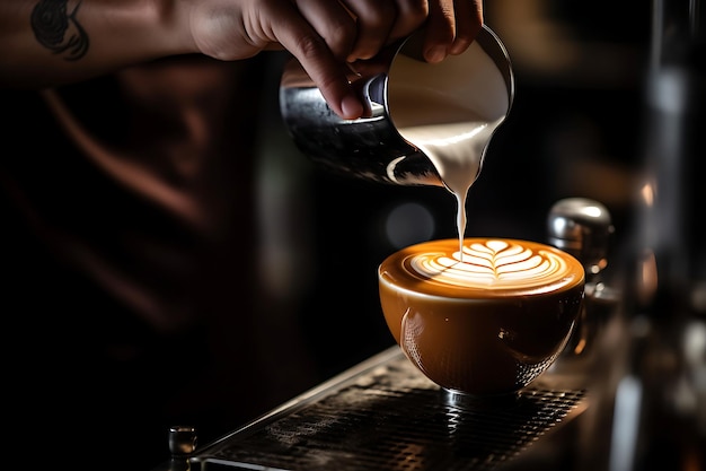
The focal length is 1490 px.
I'd like the real length of the stainless steel milk pitcher at (377,124), please. Measure in mm. No need to be exact. 119mm end to end.
open gripper how much for the orange ceramic cup at (482,311)? Measure in mm. No need to be exact. Just about 97mm.
I need the width of the metal knob at (581,230). Measure in mm. No need to be exact. Best guess: 45mm.
Tell me the width of the stainless steel milk pitcher at (377,124) in the real world. Measure in mm. No need to be exact. 67mm
